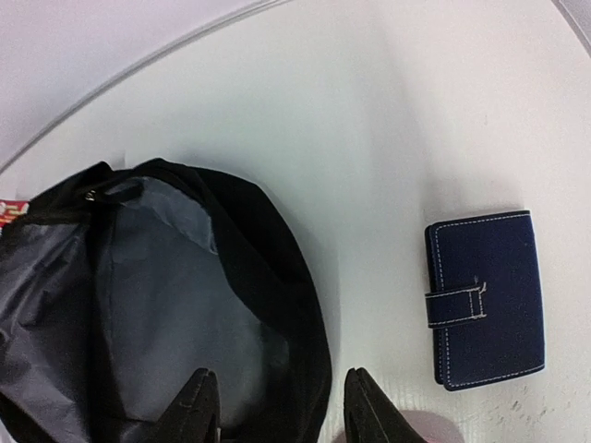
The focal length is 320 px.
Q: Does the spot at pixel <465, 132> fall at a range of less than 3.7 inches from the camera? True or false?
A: false
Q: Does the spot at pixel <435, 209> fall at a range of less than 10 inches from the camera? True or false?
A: true
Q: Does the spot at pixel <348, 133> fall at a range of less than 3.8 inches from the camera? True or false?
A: false
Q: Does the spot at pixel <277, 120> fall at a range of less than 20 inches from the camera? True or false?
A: true
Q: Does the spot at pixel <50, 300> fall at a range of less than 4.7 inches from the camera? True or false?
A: false
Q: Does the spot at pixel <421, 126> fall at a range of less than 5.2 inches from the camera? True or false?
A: false
